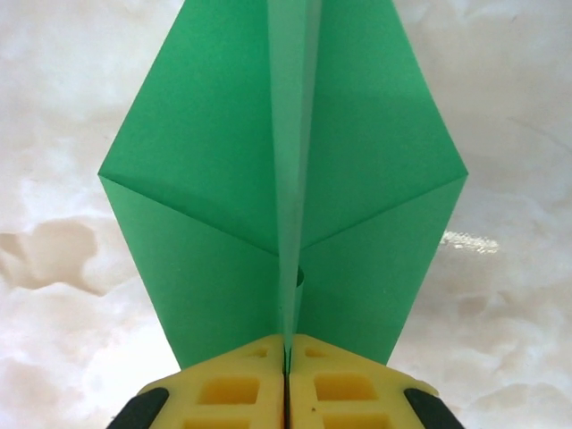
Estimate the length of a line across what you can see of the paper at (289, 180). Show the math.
True span ≈ 10.1 cm
Edges: (104, 185), (464, 177)
Span in the image = √((464 − 104)² + (185 − 177)²) = 360 px
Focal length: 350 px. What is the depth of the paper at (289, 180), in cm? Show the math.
Distance from the camera = focal length × true span / span in the image = 350 × 10.1 / 360 = 9.8 cm
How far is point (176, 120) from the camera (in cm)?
9.2
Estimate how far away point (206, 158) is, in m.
0.092
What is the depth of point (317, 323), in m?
0.100
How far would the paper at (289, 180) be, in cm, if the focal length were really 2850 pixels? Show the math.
Distance from the camera = focal length × true span / span in the image = 2850 × 10.1 / 360 = 80.0 cm
